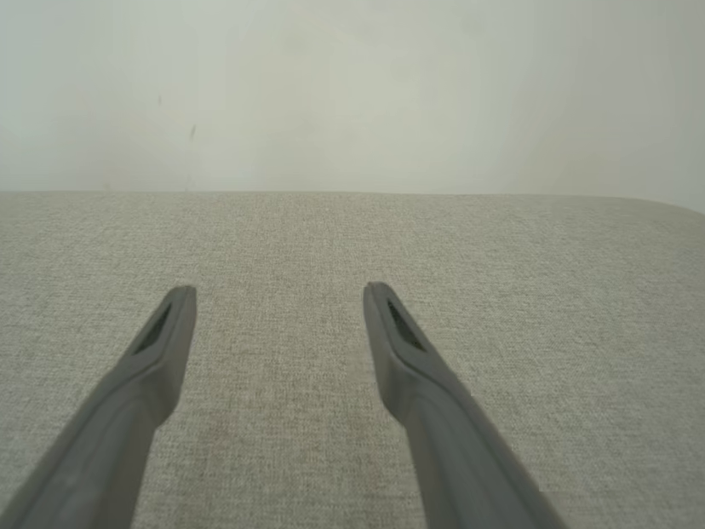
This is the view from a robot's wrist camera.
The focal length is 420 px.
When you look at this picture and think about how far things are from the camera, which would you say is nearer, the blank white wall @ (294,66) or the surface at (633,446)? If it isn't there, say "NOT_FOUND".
The surface at (633,446)
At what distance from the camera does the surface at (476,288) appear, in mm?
229 mm
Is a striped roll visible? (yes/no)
No
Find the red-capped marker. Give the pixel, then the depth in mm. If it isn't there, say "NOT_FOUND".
NOT_FOUND
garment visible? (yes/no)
No
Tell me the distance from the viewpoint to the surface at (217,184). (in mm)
498 mm
